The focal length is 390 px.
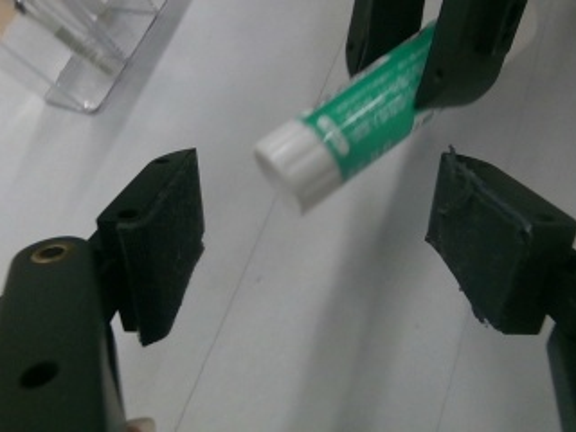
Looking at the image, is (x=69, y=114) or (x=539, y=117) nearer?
(x=539, y=117)

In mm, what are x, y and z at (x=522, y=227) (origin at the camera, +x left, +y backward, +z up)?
(-46, -75, -2)

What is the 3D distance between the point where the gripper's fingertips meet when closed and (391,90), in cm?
4.0

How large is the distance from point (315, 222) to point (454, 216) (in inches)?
3.26

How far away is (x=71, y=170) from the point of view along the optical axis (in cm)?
23.7

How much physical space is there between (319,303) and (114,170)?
0.144m

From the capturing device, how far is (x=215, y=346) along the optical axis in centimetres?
16.8

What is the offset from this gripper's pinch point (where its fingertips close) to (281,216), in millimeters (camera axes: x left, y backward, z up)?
(9, -74, -5)

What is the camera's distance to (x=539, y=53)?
17.2cm

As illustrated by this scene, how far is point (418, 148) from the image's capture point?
0.173m

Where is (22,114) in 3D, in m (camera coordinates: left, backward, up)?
(0.187, -0.274, 0.072)

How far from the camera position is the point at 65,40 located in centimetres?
21.9

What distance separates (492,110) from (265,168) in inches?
4.55

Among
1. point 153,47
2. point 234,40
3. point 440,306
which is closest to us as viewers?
point 440,306

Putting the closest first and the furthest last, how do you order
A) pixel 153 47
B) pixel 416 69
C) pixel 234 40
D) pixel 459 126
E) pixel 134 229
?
pixel 134 229 → pixel 416 69 → pixel 459 126 → pixel 234 40 → pixel 153 47

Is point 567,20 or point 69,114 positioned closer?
point 567,20

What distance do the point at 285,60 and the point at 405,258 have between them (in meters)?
0.129

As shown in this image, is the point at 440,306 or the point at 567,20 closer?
the point at 440,306

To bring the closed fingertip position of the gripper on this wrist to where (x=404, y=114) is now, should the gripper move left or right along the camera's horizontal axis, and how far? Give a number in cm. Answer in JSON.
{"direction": "right", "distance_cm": 2.8}

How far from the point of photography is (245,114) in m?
0.211

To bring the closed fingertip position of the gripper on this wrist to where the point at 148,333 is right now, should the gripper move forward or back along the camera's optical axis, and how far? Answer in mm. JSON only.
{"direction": "back", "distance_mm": 22}

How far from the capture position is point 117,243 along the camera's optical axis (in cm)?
7.8

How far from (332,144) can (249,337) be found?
0.095 meters

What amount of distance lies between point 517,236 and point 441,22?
2.18 inches

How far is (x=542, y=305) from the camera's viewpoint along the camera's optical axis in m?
0.080

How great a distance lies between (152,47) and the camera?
25.6cm

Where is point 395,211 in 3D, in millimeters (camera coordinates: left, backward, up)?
(-46, -166, 2)
